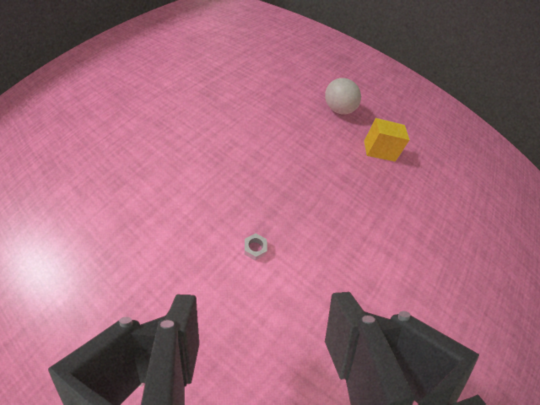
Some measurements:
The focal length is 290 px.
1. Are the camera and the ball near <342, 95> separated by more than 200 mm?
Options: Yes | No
Yes
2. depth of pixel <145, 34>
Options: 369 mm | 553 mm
369 mm
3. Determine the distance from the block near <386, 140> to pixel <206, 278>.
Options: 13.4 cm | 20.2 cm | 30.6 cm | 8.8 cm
20.2 cm
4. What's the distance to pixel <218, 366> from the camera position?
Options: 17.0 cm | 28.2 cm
17.0 cm
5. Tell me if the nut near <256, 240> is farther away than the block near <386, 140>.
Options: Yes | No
No
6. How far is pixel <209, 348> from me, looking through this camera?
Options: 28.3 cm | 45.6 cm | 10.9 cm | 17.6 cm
17.6 cm
